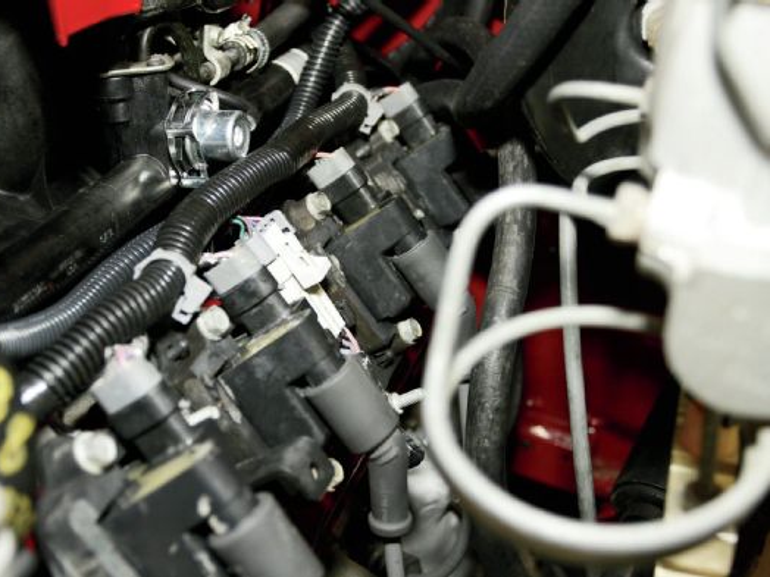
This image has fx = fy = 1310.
Which has the larger depth value, pixel x=335, y=25 or the white electrical connector?
Answer:
pixel x=335, y=25
how far away is the black plastic tube near x=184, y=242 from the camera in this shot
In inches, please. Say it as you would aloud.
Answer:
twenty-five inches
What distance is pixel x=481, y=439 from the camera at in inches? Say it as you would aloud.
Answer:
twenty-seven inches
Tell me how far it is between the zip tie near x=191, y=284 and the white electrical connector near x=294, y=267. In inches, please. Say it as you would aloud.
Answer:
three inches
camera to the zip tie near x=191, y=284 distance pls
In inches, please. Say it as you would aloud.
Answer:
twenty-five inches
Give me the depth of pixel x=550, y=295. In inches, please. Say it as you would aloud.
Answer:
thirty-seven inches
how far away is pixel x=401, y=176 from the camera in this shot
In inches, please. Say it as you would aloud.
Answer:
thirty-three inches
